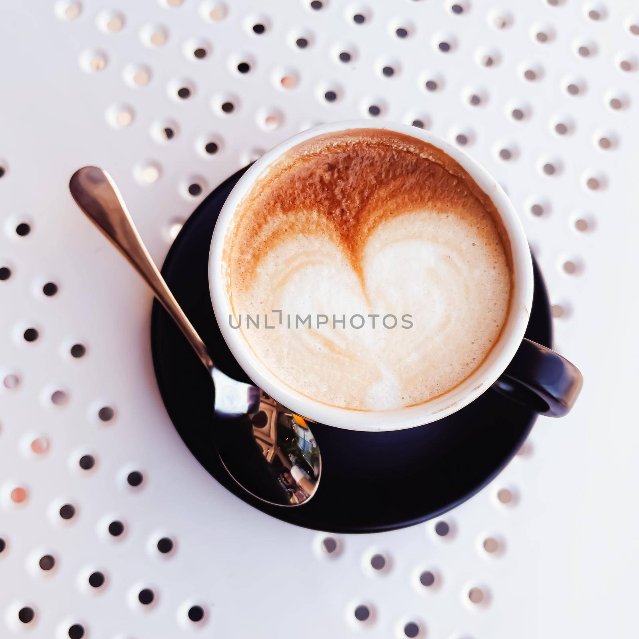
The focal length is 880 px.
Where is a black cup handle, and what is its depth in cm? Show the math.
Position in the image: (540, 380)
Edge pixels: (508, 366), (578, 395)
Span in the image = sqrt((578 - 508)^2 + (395 - 366)^2) = 76 px
Physical span: about 2.5 cm
Depth = focal length * physical span / span in the image = 880 * 2.5 / 76 = 28.9 cm
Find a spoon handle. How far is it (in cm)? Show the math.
Position in the image: (128, 243)
Edge pixels: (78, 170), (213, 367)
Span in the image = sqrt((213 - 78)^2 + (367 - 170)^2) = 239 px
Physical span: about 8.4 cm
Depth = focal length * physical span / span in the image = 880 * 8.4 / 239 = 30.9 cm
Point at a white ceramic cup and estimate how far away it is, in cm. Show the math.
Position in the image: (400, 414)
Edge pixels: (211, 281), (528, 314)
Span in the image = sqrt((528 - 211)^2 + (314 - 281)^2) = 319 px
Physical span: about 10.7 cm
Depth = focal length * physical span / span in the image = 880 * 10.7 / 319 = 29.5 cm
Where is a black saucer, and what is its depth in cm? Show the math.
Position in the image: (349, 457)
Edge pixels: (151, 326), (483, 486)
Span in the image = sqrt((483 - 151)^2 + (486 - 326)^2) = 369 px
Physical span: about 13.4 cm
Depth = focal length * physical span / span in the image = 880 * 13.4 / 369 = 32.0 cm
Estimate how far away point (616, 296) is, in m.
0.344
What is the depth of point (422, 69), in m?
0.349
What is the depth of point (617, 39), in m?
0.357
